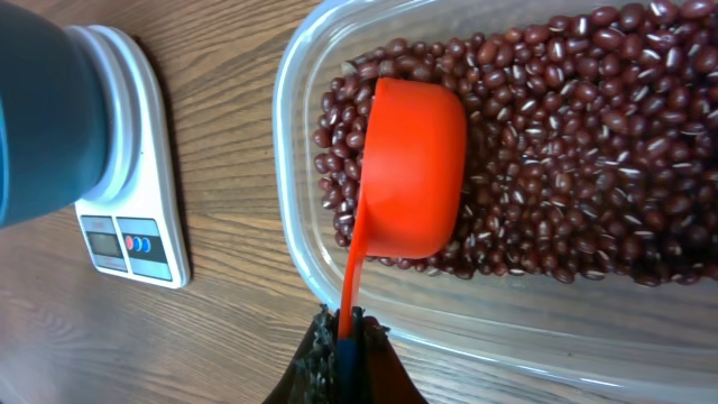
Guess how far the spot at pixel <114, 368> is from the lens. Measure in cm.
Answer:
Around 42.0 centimeters.
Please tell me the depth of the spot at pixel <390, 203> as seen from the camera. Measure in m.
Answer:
Around 0.112 meters.
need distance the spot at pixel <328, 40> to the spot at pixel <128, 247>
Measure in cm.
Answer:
Around 29.6 centimeters.
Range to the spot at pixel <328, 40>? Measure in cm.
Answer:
Around 12.3 centimeters.
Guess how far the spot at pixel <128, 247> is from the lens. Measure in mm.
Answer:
Around 324 millimeters.
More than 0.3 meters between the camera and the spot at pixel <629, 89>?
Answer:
No.
